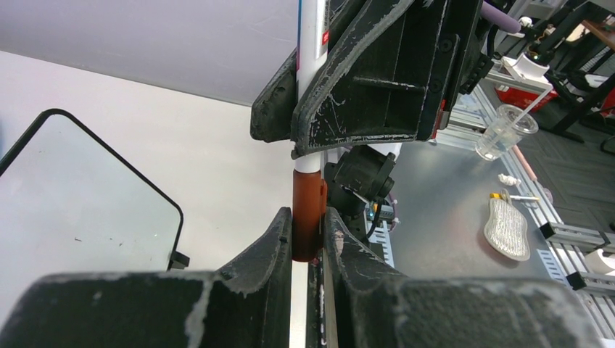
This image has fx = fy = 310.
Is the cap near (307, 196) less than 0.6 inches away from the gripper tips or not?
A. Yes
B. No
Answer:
B. No
